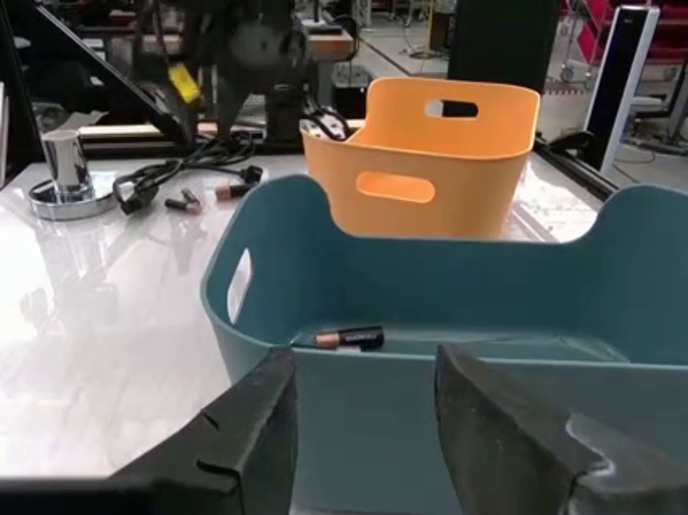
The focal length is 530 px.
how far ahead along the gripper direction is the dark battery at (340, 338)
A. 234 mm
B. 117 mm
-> A
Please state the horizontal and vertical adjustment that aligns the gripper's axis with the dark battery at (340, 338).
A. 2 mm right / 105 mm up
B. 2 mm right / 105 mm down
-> B
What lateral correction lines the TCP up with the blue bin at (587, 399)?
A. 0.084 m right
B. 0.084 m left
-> A
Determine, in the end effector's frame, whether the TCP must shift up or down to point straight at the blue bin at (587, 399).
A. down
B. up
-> A
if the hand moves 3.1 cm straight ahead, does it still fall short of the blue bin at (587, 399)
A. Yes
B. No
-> A
